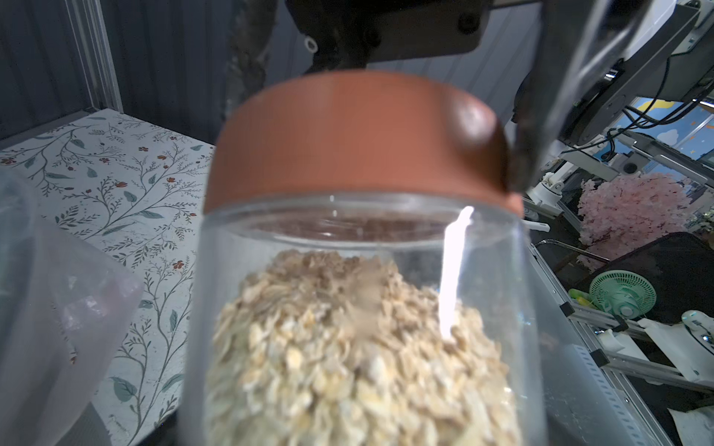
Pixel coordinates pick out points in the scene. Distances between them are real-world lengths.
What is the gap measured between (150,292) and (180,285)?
0.115ft

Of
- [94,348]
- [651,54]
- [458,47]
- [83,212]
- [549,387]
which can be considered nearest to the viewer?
[458,47]

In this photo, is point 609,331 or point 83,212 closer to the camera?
point 83,212

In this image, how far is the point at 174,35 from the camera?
0.526 meters

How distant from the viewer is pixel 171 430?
0.063 metres

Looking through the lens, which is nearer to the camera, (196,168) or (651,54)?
(651,54)

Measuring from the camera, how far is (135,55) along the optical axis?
0.544 meters

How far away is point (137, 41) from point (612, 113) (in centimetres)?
83.0

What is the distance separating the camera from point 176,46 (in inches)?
21.09

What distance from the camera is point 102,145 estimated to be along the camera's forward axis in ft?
1.647

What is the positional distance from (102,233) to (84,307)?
328 millimetres

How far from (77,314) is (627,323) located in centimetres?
111.3

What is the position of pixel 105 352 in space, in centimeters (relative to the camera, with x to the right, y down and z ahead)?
(-14.5, 7.0, 14.3)

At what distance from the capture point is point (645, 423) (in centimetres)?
50.6

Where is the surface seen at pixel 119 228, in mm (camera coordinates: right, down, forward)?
(-377, 9, 395)

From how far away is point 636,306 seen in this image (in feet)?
3.636

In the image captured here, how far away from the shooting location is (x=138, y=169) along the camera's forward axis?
491 mm

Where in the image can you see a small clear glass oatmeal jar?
[367, 308]
